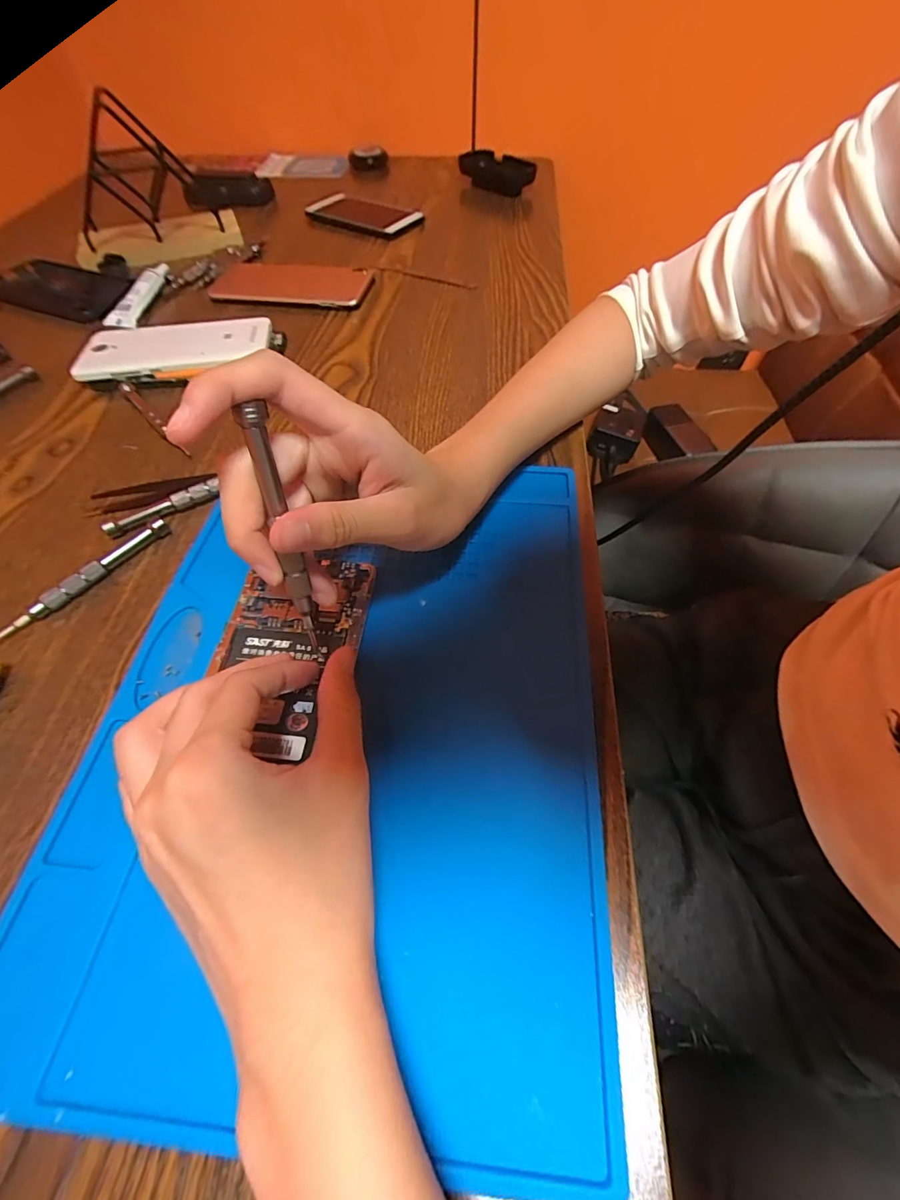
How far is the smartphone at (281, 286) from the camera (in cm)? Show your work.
Edge pixels: (214, 281), (369, 291)
Actual size across the view ≈ 15.4 cm
Size in the image = √((369 - 214)² + (291 - 281)²) = 155 px
Focal length ≈ 470 px
Distance from the camera = focal length · actual size / size in the image = 470 · 15.4 / 155 = 46.7 cm
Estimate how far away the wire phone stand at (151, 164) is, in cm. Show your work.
Edge pixels: (103, 87), (92, 253)
Actual size across the view ≈ 17.8 cm
Size in the image = √((103 - 92)² + (253 - 87)²) = 166 px
Distance from the camera = focal length · actual size / size in the image = 470 · 17.8 / 166 = 50.4 cm
